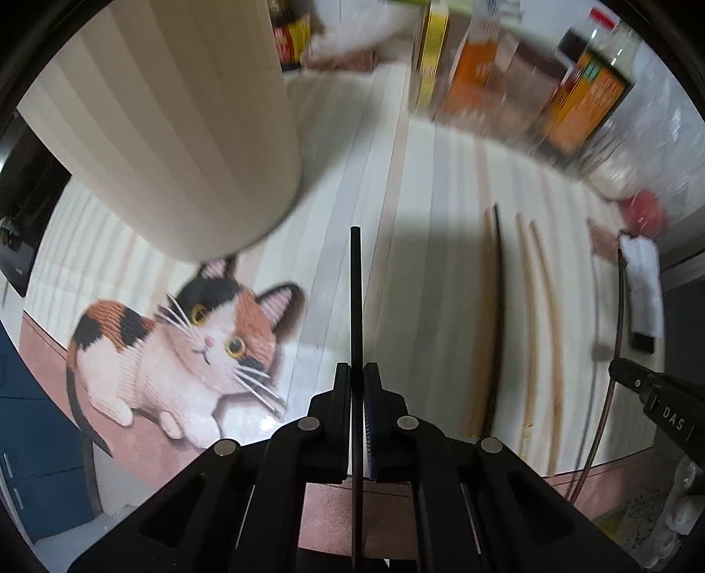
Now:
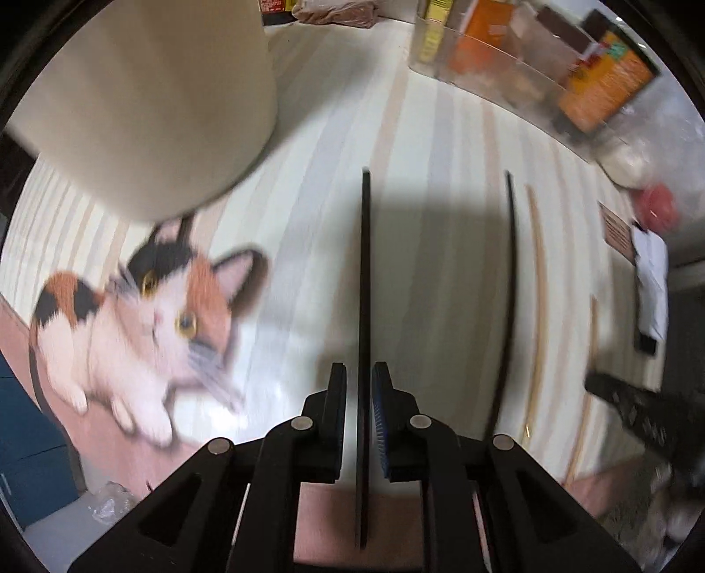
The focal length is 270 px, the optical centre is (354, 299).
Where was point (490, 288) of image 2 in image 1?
[486, 305]
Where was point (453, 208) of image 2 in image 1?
[451, 241]
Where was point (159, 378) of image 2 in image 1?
[209, 393]
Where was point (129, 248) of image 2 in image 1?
[177, 282]
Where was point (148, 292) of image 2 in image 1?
[198, 321]
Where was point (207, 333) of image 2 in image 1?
[254, 354]
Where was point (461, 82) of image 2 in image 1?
[455, 122]
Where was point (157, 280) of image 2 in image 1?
[206, 311]
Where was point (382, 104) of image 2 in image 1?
[388, 153]
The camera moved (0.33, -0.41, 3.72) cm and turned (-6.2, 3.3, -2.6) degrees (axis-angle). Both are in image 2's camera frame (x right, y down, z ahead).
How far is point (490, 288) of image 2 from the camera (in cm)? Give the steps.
Same point in image 1: (486, 305)
Lens distortion: too large to triangulate
Depth ~ 15.4 cm
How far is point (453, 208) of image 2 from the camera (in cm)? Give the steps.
Same point in image 1: (451, 241)
Lens distortion: too large to triangulate
Depth ~ 16.0 cm
